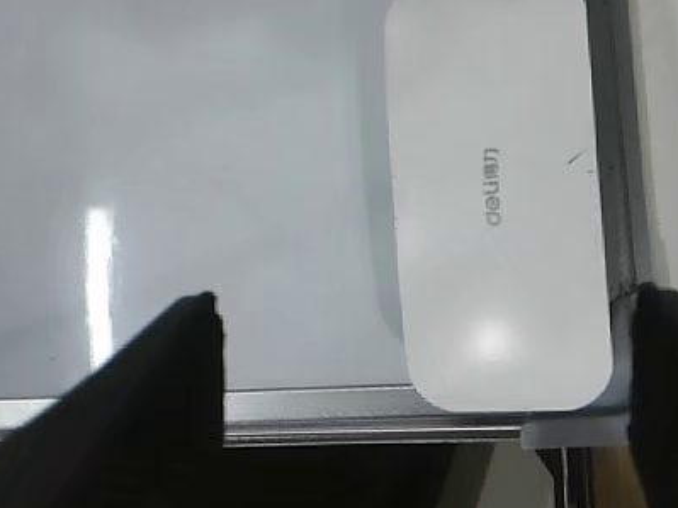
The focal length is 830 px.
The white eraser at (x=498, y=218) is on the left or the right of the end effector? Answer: Right.
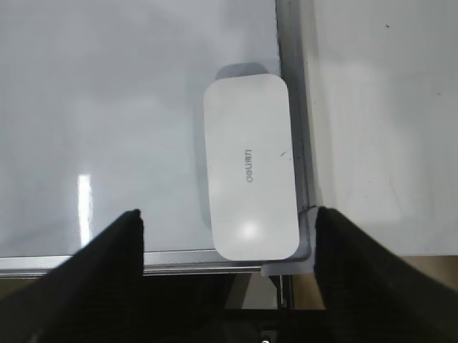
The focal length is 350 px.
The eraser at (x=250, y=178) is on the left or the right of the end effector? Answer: Right.
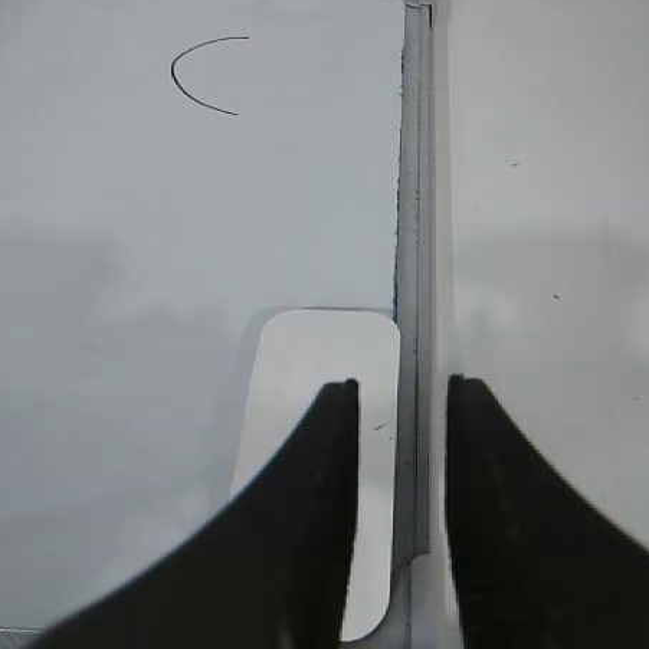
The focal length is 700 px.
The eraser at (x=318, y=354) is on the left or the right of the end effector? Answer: Left.
